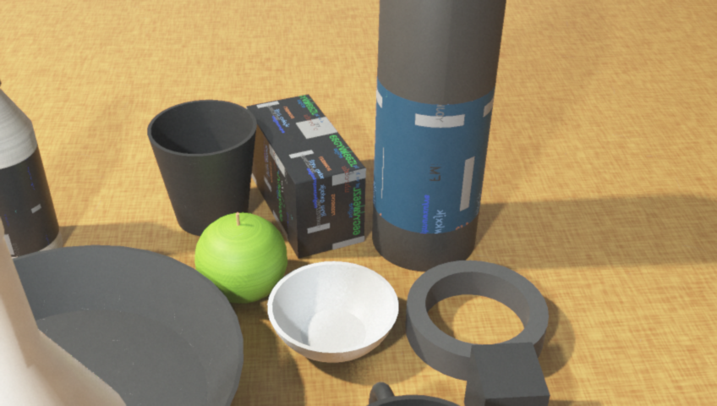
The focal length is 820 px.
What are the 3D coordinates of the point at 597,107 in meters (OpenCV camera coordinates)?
(0.257, -0.102, 0.881)

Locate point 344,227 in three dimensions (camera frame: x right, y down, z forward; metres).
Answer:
(-0.011, 0.020, 0.673)

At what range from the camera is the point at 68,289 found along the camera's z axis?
613mm

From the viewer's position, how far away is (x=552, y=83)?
0.92 metres

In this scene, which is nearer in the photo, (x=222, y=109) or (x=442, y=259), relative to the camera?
(x=442, y=259)

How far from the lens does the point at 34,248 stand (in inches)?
25.56

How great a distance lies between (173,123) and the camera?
69.4 cm

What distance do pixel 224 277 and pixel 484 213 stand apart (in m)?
0.25

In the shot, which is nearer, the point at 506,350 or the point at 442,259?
the point at 506,350

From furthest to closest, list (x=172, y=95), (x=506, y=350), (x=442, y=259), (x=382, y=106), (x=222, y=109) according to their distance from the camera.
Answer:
(x=172, y=95) → (x=222, y=109) → (x=442, y=259) → (x=382, y=106) → (x=506, y=350)

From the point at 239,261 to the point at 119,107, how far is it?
13.92 inches

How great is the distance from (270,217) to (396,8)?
0.808 ft

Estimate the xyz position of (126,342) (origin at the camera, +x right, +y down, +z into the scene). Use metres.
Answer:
(-0.167, 0.101, 0.590)

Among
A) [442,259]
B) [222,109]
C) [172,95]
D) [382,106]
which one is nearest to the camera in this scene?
[382,106]

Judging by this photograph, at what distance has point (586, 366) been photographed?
0.58 m

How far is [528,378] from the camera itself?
0.50 m

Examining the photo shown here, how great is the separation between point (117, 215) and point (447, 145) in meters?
0.31

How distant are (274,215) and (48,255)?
19.3 centimetres

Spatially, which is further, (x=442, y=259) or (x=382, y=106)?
(x=442, y=259)

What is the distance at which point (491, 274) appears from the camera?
24.62 inches

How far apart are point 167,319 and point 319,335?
11.3 cm

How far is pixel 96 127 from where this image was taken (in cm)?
83.4

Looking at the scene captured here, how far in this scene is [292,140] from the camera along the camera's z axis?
0.68 metres
